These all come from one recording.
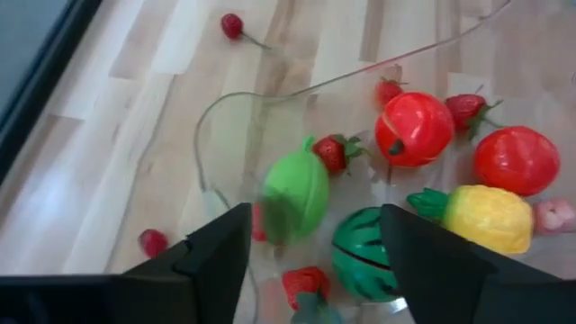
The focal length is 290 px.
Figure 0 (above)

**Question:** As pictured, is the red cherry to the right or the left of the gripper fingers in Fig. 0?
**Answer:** Left.

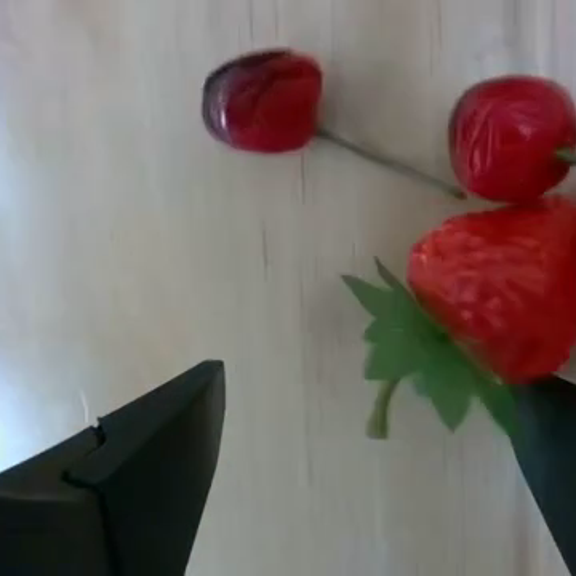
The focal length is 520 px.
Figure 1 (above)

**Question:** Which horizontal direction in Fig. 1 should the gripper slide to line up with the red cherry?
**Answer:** Right.

